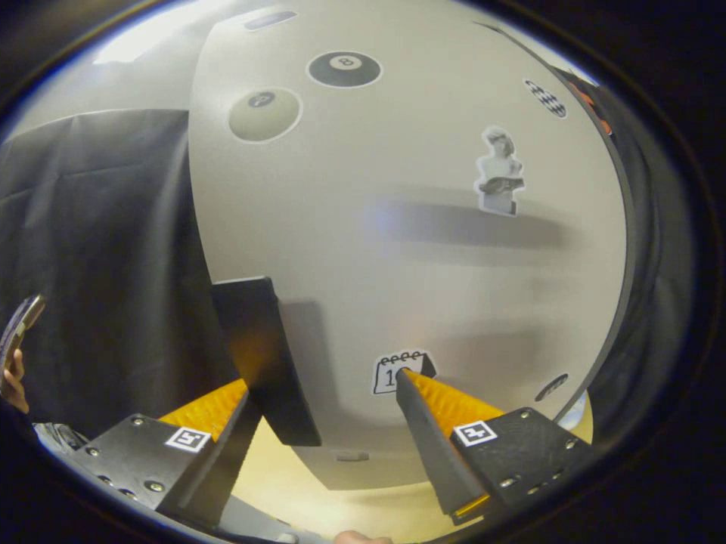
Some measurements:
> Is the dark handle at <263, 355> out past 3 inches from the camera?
Yes.
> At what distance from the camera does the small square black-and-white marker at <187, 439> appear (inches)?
Roughly 2.0 inches.
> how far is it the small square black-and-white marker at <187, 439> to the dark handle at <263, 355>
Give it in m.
Roughly 0.060 meters.
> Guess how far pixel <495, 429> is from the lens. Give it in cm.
Roughly 6.3 centimeters.
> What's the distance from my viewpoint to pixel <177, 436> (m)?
Roughly 0.050 meters.
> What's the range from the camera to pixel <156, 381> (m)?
Roughly 0.235 meters.
